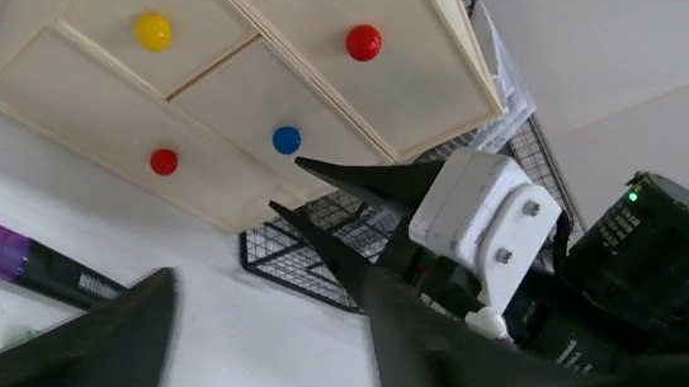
Operator: To crop the yellow knob at [154, 32] out of this picture while leaving the blue knob at [287, 140] in, which edge, right or left, should the crop come from?
Robot: left
Operator: Which of the blue knob at [287, 140] or the yellow knob at [154, 32] would come nearer the other if slid rightward in the camera's view?
Robot: the yellow knob
